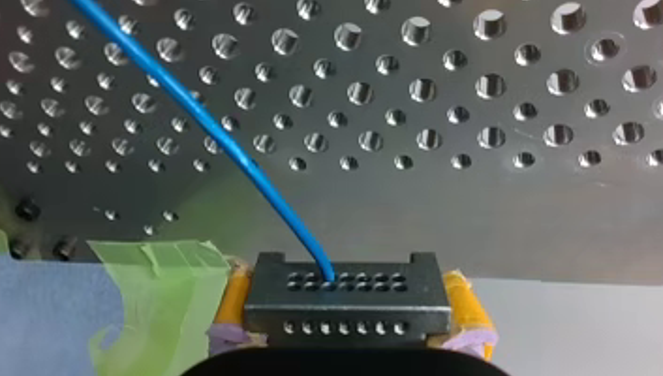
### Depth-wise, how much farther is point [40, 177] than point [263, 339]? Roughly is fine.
5 inches

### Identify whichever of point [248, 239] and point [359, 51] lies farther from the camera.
point [248, 239]

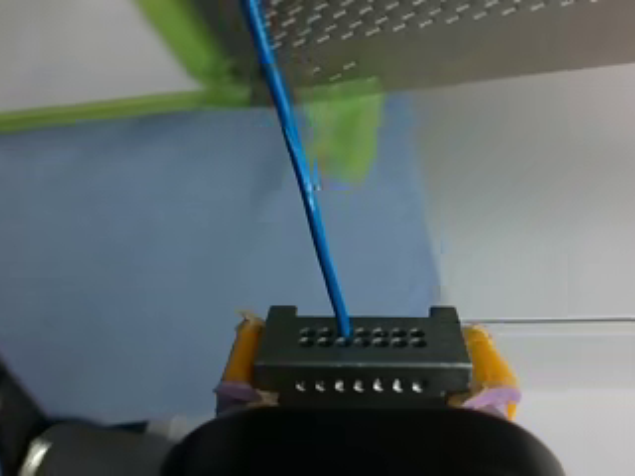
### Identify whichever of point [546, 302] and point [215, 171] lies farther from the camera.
point [546, 302]

